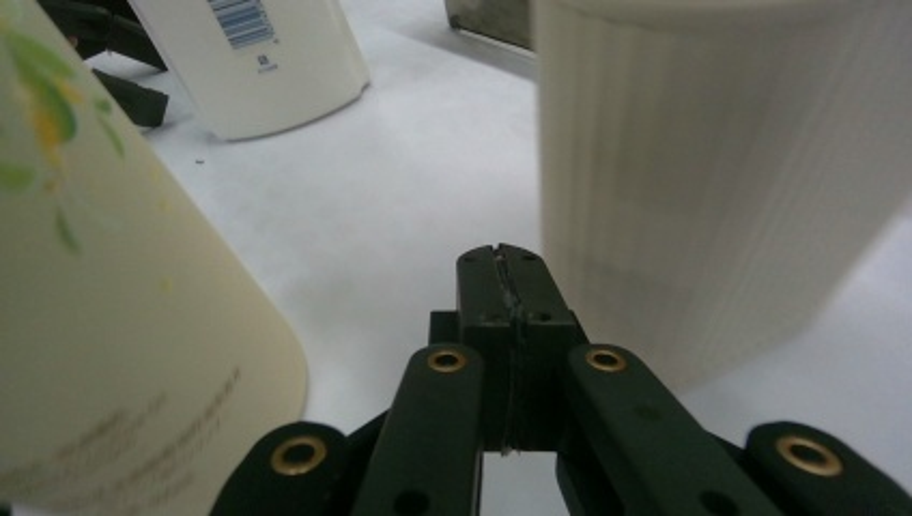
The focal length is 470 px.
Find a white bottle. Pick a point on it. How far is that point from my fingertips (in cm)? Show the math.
Where the fingertips would meet: at (491, 293), depth ~ 11.2 cm
White bottle: at (263, 59), depth ~ 23.7 cm
Forward = object depth - fingertip depth = 23.7 - 11.2 = 12.5 cm
Right of the fingertips ~ -10.6 cm
Down from the fingertips ~ -11.0 cm
Total distance = sqrt(forward**2 + right**2 + down**2) = sqrt(12.5**2 + (-10.6)**2 + (-11.0)**2) = 19.7 cm
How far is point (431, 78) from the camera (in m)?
0.28
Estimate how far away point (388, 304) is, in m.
0.18
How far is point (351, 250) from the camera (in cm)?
20.0
